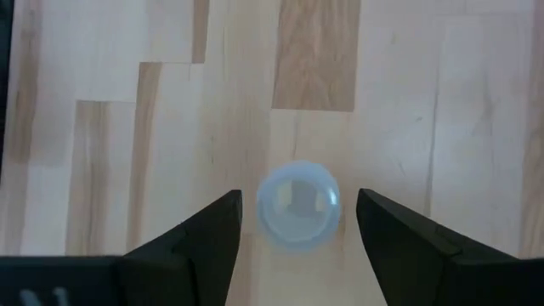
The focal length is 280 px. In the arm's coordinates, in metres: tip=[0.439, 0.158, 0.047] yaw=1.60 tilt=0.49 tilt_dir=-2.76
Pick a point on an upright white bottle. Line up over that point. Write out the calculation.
Upright white bottle: at (297, 205)
Where the gripper would land: (303, 201)
Offset right in the picture: about -0.001 m
Offset up in the picture: about -0.001 m
Picture right, in the arm's axes = (cos(yaw), sin(yaw)) = (cos(1.60), sin(1.60)) = (-0.029, 1.000)
Picture up, in the arm's axes = (-sin(yaw), cos(yaw)) = (-1.000, -0.029)
Move = offset right * picture right + offset up * picture up = -0.001 * (-0.029, 1.000) + (-0.001) * (-1.000, -0.029) = (0.001, -0.001) m
New position = tip + move = (0.439, 0.158) + (0.001, -0.001) = (0.440, 0.157) m
Length of the move = sqrt(0.001^2 + (-0.001)^2) = 0.001 m
Lined up before moving (within 0.02 m)? 0.001 < 0.02, so yes
